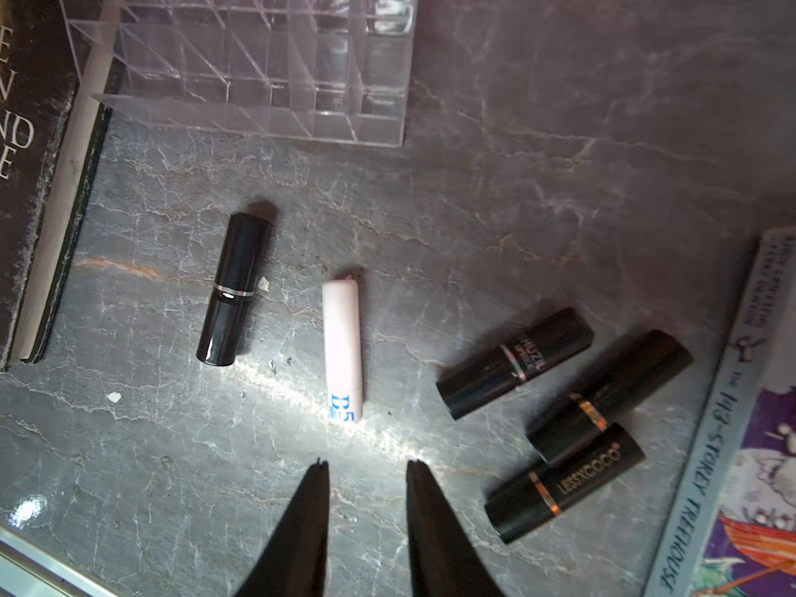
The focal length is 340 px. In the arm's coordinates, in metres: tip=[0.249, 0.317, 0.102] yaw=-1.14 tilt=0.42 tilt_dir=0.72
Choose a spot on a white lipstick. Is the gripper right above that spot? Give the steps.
White lipstick: at (341, 352)
Where the gripper would land: (384, 379)
Error right in the picture ≈ -0.021 m
Error up in the picture ≈ 0.017 m
Picture right, in the arm's axes = (cos(yaw), sin(yaw)) = (cos(-1.14), sin(-1.14)) = (0.418, -0.909)
Picture up, in the arm's axes = (-sin(yaw), cos(yaw)) = (0.909, 0.418)
Move = error right × picture right + error up × picture up = -0.021 × (0.418, -0.909) + 0.017 × (0.909, 0.418) = (0.007, 0.026) m
New position = tip + move = (0.249, 0.317) + (0.007, 0.026) = (0.256, 0.343) m
Length of the move = √(0.007² + 0.026²) = 0.027 m
Lined up (within 0.02 m)? 0.027 ≥ 0.02, so no
